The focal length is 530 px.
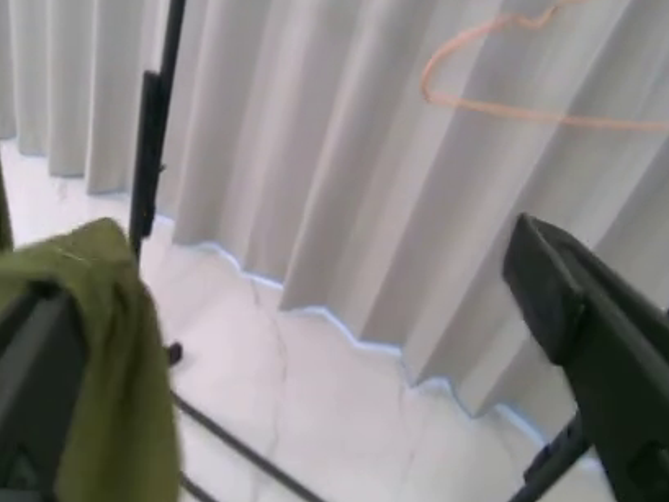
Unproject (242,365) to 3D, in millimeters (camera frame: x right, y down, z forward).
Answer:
(-235, 292, 1331)

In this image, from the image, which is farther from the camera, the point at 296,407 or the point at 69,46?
the point at 69,46

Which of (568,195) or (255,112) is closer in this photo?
(568,195)

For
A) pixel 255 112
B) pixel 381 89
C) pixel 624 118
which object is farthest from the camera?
pixel 255 112

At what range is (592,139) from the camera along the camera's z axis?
3.657 ft

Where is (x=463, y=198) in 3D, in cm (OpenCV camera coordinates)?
(29.8, -12.3, 128.4)

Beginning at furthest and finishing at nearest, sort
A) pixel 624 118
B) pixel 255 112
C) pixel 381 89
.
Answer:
1. pixel 255 112
2. pixel 381 89
3. pixel 624 118

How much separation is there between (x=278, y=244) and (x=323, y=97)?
0.45m

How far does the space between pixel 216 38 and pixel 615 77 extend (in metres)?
0.89

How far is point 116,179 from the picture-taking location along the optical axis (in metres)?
1.71

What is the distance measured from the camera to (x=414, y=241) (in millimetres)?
1361

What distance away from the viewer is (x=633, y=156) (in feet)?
3.57

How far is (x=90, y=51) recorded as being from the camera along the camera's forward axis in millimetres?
1528

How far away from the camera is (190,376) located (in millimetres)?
1248

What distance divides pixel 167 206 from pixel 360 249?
65.8cm

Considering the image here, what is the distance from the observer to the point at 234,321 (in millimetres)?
1449

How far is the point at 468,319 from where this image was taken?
1.37 metres

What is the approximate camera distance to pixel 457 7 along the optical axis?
3.676 ft

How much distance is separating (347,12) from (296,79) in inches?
7.72

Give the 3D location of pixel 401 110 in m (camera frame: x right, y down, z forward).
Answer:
(0.152, -0.328, 1.257)

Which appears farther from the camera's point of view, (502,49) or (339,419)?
(339,419)

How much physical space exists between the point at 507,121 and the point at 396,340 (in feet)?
2.17

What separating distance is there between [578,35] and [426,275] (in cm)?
62.9
